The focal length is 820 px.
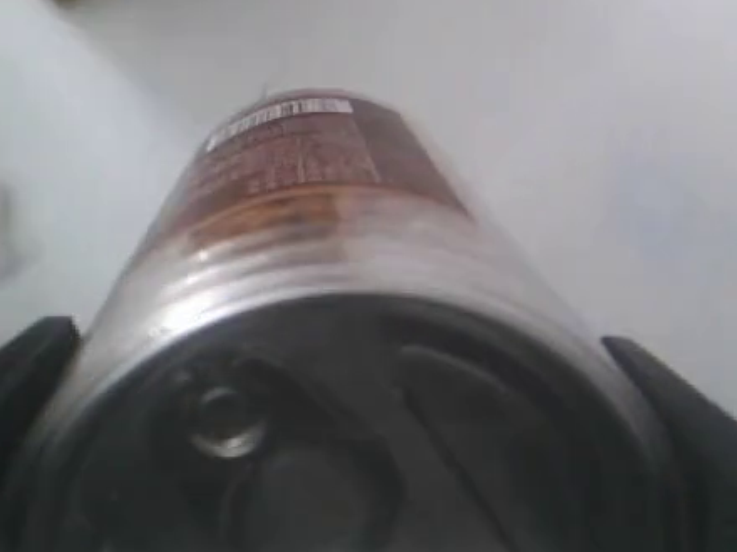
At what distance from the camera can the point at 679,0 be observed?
0.388 meters

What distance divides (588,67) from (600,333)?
0.400 feet

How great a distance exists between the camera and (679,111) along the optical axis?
38.7 cm

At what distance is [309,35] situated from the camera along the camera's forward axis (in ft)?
1.163

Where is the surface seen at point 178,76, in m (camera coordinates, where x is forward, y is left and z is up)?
(0.344, 0.081, 0.085)

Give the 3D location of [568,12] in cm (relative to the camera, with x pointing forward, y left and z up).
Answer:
(37.8, -9.3, 12.3)

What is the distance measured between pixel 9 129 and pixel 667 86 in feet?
0.962

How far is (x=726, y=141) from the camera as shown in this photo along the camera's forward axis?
39.1 centimetres

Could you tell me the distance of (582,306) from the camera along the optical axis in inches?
14.73

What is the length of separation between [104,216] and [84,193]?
1.3 centimetres

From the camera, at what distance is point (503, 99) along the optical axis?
37.1 cm

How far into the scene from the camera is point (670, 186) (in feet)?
1.262

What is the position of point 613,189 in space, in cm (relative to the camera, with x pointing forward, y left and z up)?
(37.9, -11.2, 4.0)

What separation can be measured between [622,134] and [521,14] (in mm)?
73

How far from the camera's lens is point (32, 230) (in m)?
0.332

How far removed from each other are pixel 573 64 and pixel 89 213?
22.5 centimetres

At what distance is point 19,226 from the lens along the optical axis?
0.331 metres

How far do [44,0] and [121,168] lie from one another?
0.253 ft
